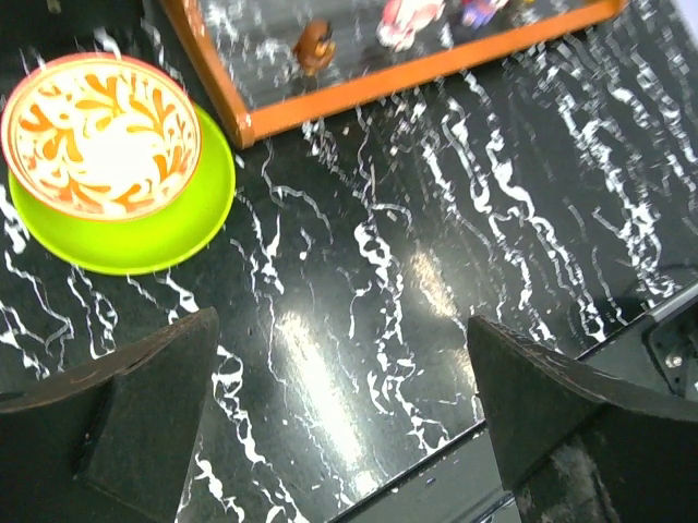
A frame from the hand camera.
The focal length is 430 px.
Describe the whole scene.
A shiny black surface with white marbled veins fills most of the view. At the upper left, an orange and white patterned bowl rests on a bright green plate, and beside it is an orange-brown framed tray holding a few small figures. Two dark gripper fingers reach in from the bottom of the picture.

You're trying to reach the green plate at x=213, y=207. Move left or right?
Should be left.

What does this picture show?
A patterned bowl on a green plate and a tray of small figures sit on a black marbled surface, with dark gripper fingers in the foreground.

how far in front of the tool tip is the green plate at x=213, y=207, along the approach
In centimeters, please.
That'd be 16.6 cm.

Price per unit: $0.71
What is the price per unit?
$0.71

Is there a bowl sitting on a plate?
Yes, there is.

